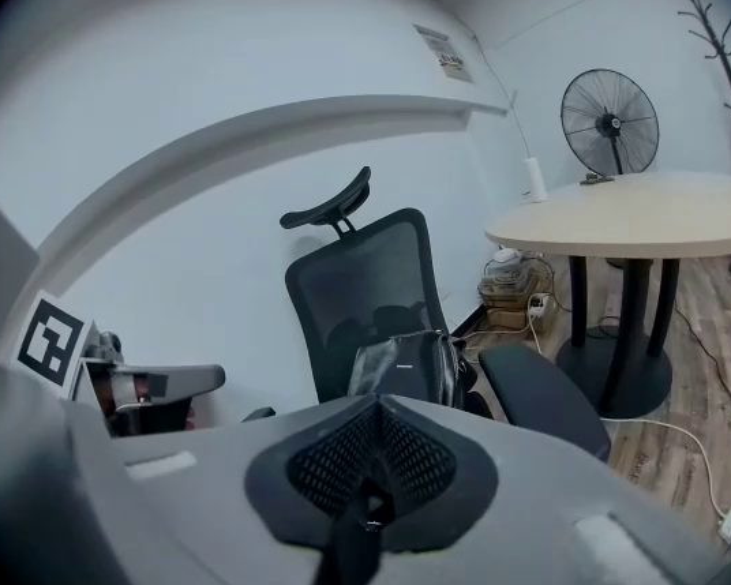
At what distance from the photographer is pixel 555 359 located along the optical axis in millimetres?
779

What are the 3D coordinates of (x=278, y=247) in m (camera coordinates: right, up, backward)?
(-0.353, 0.183, -0.802)

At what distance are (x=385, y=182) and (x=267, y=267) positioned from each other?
712 mm

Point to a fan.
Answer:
[610,122]

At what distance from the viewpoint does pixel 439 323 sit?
1.721 ft

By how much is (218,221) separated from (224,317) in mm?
371

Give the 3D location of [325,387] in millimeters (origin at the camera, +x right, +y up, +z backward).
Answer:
(-132, -306, -622)

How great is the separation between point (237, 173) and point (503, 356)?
1036mm

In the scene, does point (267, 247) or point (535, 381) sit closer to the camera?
point (535, 381)

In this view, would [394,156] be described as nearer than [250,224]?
No

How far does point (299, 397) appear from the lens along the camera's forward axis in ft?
2.808

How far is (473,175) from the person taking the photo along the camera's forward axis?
49.97 inches

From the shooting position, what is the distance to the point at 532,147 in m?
1.309

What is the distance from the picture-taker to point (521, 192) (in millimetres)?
1480

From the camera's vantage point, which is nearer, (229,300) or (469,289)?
(229,300)

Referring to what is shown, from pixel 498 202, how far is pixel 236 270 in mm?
1788

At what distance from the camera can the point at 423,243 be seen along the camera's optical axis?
1.933 feet

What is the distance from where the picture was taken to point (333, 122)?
854mm
